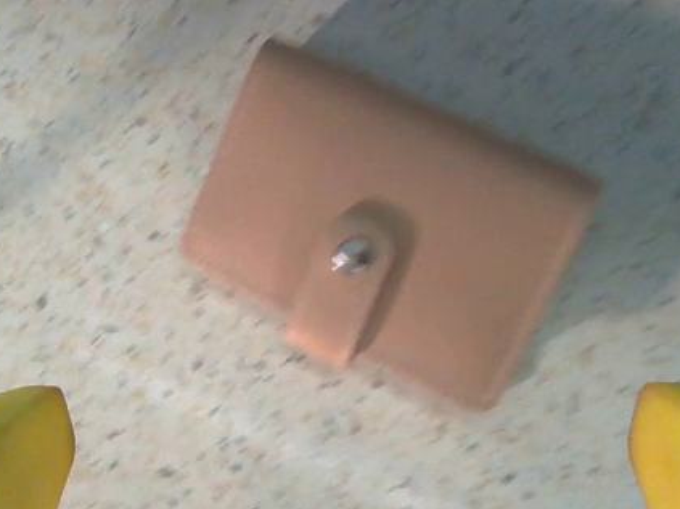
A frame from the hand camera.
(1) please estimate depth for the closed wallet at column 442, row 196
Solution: roughly 17.2 centimetres
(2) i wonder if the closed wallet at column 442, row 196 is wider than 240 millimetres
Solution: no
